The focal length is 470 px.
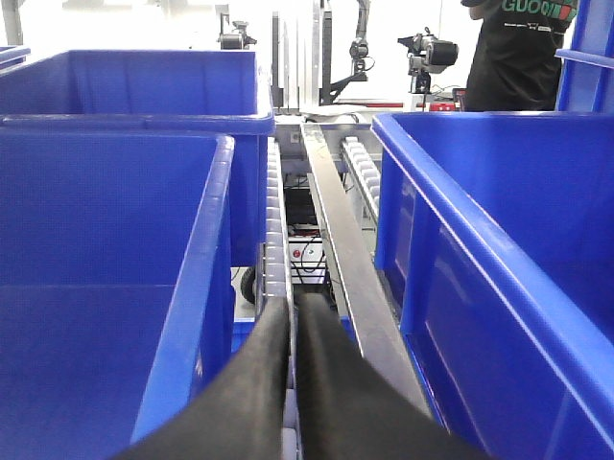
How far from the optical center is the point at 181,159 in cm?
42.7

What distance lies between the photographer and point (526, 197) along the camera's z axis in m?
0.507

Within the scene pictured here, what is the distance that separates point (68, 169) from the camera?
0.425 m

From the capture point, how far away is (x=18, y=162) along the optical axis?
41.9 cm

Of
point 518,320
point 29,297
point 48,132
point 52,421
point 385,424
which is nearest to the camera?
point 385,424

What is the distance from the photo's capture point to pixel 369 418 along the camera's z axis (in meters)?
0.067

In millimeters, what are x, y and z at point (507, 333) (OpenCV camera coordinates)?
(109, 63, 245)

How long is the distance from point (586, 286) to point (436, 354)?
0.252 metres

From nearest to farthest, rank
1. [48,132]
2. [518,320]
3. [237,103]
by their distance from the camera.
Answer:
1. [518,320]
2. [48,132]
3. [237,103]

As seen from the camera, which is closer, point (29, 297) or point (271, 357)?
point (271, 357)

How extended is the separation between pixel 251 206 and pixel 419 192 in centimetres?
21.6

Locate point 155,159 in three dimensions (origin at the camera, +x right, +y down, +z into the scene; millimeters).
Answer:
(-125, -46, 426)

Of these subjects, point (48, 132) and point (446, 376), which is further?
point (48, 132)

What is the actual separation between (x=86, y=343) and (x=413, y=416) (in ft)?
1.296

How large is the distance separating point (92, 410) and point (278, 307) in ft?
0.977

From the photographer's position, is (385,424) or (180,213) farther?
(180,213)

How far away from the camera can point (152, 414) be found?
14.0 cm

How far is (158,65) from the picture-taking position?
33.55 inches

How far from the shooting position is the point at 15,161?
41.9cm

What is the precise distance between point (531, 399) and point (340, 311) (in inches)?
8.92

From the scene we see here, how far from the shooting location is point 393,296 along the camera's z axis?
0.457 m

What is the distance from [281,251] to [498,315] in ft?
1.093

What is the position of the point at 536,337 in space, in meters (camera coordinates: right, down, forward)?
(0.092, 0.049, 0.182)
